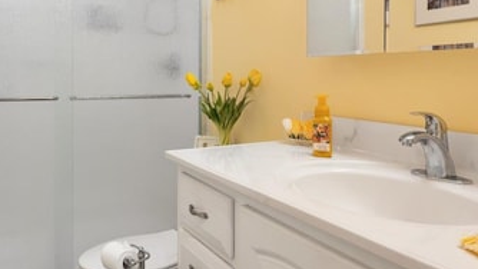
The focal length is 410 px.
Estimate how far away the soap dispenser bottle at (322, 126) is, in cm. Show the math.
Opposite edges: (322, 94), (322, 157)
True span ≈ 20.0 cm
Span in the image = 157 − 94 = 63 px
Depth = focal length × true span ÷ span in the image = 410 × 20.0 ÷ 63 = 130.2 cm
